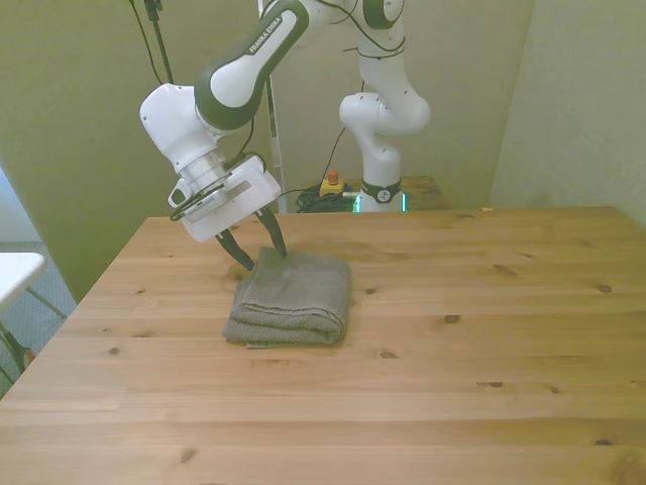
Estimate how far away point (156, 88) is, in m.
0.641
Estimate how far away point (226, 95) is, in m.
0.587
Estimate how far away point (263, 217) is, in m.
0.706
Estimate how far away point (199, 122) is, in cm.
67.6
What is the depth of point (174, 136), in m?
0.647
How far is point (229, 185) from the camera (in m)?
0.687
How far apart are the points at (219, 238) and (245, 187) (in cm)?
12.6
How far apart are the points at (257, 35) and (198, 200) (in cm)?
28.9
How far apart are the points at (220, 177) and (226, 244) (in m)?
0.135
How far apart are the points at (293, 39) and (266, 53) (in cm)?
5.8
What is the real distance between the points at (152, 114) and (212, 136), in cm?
9.9
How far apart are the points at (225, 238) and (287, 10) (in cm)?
40.2
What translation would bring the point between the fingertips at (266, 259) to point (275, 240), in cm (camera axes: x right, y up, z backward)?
2.0, 3.4, 3.5
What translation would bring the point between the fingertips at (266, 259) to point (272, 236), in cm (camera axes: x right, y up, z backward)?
1.4, 4.2, 3.7
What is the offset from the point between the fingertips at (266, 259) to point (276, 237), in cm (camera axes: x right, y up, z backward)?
2.2, 4.0, 3.9
